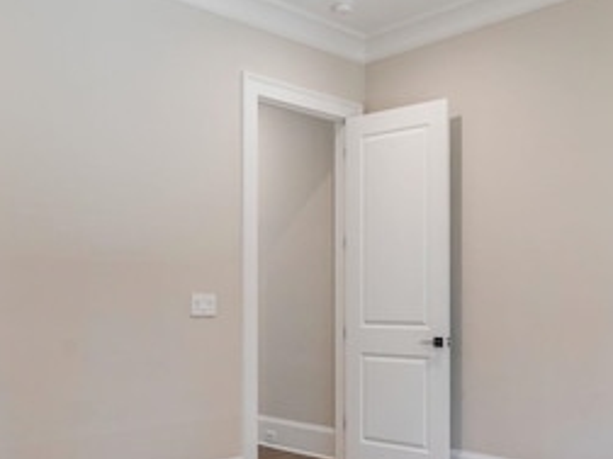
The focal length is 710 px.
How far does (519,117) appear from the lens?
4.33 m

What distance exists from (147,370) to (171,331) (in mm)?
262

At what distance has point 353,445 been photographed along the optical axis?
4.80 meters

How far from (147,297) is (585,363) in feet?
8.13

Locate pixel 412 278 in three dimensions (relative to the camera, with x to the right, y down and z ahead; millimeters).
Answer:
(703, 333, 4590)

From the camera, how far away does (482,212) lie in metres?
4.45

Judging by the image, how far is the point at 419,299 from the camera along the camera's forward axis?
4534 mm

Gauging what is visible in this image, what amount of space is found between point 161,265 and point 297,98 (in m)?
1.52

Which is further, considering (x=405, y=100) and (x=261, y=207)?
(x=261, y=207)

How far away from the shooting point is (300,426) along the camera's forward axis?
18.2 ft

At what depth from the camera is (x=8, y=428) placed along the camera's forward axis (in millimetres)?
3388

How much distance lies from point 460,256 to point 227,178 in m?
1.56

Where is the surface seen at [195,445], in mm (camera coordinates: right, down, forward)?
(-636, 1270, 4050)

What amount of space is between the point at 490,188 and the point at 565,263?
710 mm

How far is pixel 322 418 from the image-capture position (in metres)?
5.38

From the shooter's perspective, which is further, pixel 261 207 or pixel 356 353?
pixel 261 207

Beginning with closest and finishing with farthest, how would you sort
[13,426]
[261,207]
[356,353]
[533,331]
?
[13,426] → [533,331] → [356,353] → [261,207]

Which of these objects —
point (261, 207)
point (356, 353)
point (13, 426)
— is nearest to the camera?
point (13, 426)

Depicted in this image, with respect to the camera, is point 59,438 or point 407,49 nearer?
point 59,438

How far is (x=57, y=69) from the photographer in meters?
3.73

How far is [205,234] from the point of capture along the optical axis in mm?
4233

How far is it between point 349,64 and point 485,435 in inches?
109

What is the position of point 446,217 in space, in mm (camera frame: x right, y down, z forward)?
(892, -62, 4445)
